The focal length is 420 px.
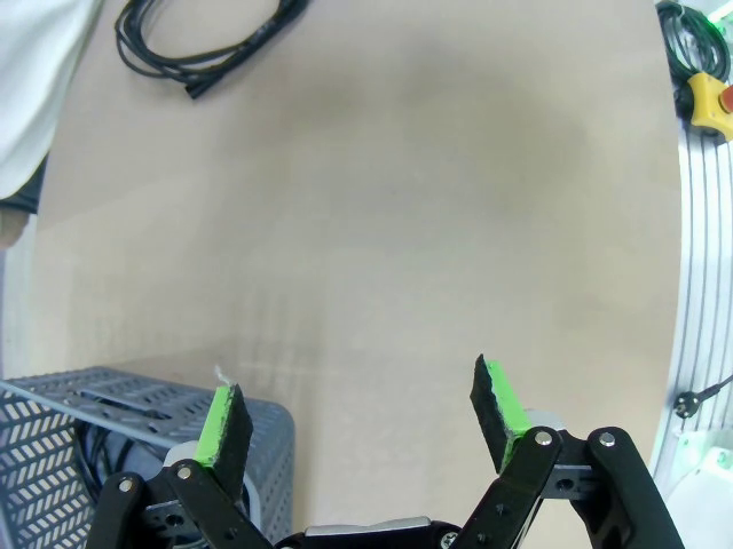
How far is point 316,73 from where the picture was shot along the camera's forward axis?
0.304 meters

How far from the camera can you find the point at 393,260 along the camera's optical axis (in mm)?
299

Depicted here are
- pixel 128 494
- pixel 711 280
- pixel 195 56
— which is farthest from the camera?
pixel 711 280

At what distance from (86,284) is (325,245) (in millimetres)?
222

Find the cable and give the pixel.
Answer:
(204, 47)

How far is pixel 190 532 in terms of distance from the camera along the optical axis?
3.27 inches

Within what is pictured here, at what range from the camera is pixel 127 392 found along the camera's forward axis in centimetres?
24.6

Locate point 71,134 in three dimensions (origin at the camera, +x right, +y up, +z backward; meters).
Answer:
(-0.288, 0.143, -0.315)

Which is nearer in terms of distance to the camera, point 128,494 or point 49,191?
point 128,494

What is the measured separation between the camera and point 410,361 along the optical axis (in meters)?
0.298

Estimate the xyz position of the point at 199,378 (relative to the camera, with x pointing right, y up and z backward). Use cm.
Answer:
(-13.3, -7.7, -30.5)

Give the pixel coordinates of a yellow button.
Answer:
(710, 96)

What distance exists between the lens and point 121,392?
24.1cm

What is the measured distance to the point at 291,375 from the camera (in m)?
0.302

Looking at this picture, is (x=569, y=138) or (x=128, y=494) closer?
(x=128, y=494)

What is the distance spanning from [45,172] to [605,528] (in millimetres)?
479

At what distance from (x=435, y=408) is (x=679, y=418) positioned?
1.265 ft

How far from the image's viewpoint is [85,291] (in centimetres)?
31.2

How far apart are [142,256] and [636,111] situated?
1.448 ft
